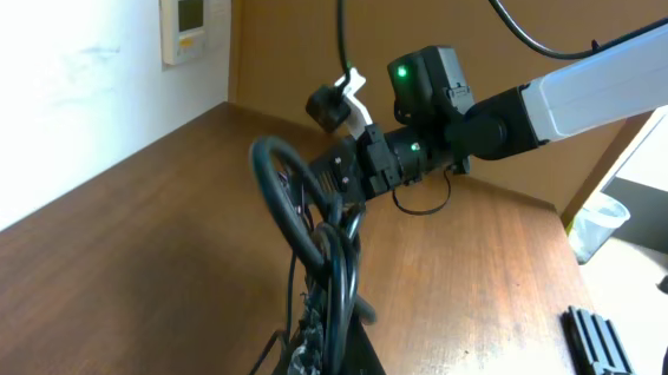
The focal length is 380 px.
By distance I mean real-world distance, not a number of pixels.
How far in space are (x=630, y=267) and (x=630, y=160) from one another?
1.979 ft

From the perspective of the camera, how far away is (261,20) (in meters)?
0.830

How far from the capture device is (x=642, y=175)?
2123 millimetres

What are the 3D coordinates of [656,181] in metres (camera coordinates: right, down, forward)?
(1.815, -0.036, 2.112)

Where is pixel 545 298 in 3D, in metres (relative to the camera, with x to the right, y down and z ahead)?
(0.319, 0.168, 0.567)

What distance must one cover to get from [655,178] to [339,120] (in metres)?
2.476

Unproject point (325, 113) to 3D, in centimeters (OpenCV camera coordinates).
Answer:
(-0.9, -7.7, 40.5)

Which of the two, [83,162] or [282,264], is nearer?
[282,264]

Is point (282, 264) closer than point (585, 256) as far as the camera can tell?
Yes

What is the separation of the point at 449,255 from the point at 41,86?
60.7 centimetres

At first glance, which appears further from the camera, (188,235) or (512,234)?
(512,234)

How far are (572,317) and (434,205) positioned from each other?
0.946 ft

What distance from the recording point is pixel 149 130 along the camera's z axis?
70.1cm

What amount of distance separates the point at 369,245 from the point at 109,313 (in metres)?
0.351

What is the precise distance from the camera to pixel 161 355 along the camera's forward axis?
15.17 inches

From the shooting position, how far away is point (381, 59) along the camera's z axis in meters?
0.794

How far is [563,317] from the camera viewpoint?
54.1 centimetres

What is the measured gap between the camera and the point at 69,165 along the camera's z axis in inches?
21.72

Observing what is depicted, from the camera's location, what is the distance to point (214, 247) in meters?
0.528

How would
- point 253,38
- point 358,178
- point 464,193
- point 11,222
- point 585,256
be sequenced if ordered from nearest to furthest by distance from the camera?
point 358,178
point 11,222
point 464,193
point 253,38
point 585,256

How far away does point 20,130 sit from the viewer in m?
0.468

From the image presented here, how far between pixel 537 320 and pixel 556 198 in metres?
0.377

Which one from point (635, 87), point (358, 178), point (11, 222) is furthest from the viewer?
point (11, 222)
